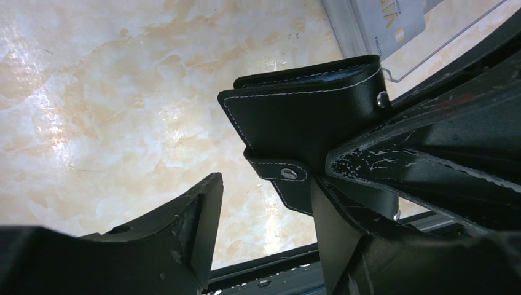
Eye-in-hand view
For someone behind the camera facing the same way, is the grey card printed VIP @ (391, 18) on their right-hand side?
Yes
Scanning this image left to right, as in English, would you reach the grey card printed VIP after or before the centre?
After
